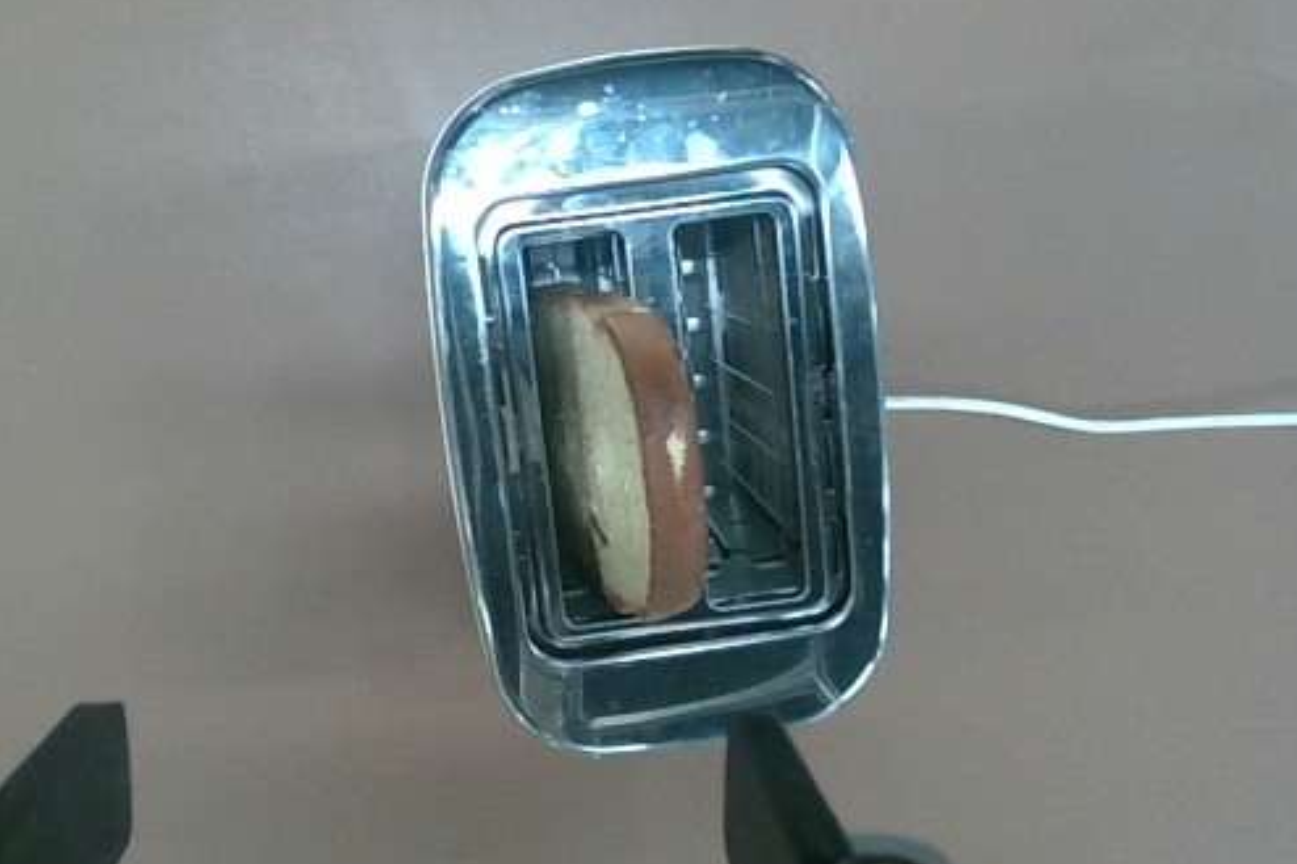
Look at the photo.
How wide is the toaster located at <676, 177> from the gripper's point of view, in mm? 153
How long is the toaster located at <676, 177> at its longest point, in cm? 24.7
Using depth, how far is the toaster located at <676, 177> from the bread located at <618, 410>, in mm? 85
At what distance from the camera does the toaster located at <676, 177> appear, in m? 0.344
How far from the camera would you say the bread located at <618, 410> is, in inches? 12.5
